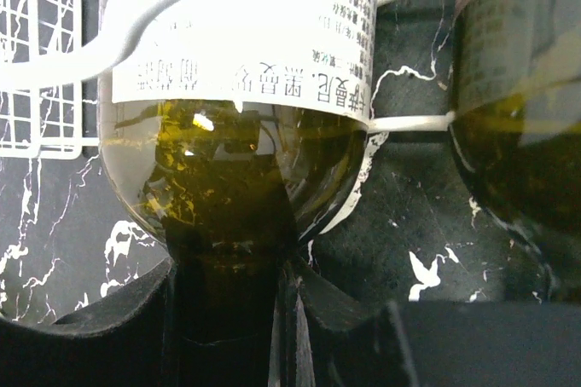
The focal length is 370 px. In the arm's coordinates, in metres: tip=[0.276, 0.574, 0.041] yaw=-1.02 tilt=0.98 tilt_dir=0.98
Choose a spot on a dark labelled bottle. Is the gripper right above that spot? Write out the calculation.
Dark labelled bottle: at (533, 89)
Where the gripper would land: (253, 248)
Offset right in the picture ~ 0.092 m
Offset up in the picture ~ 0.039 m
Picture right, in the arm's axes = (cos(yaw), sin(yaw)) = (cos(-1.02), sin(-1.02)) = (0.523, -0.852)
Picture up, in the arm's axes = (-sin(yaw), cos(yaw)) = (0.852, 0.523)
Move = offset right * picture right + offset up * picture up = 0.092 * (0.523, -0.852) + 0.039 * (0.852, 0.523) = (0.081, -0.058) m
Target = tip + move = (0.276, 0.574) + (0.081, -0.058) = (0.357, 0.516) m
Length of the move = sqrt(0.081**2 + (-0.058)**2) = 0.100 m
Lined up (within 0.02 m)? 0.100 >= 0.02, so no
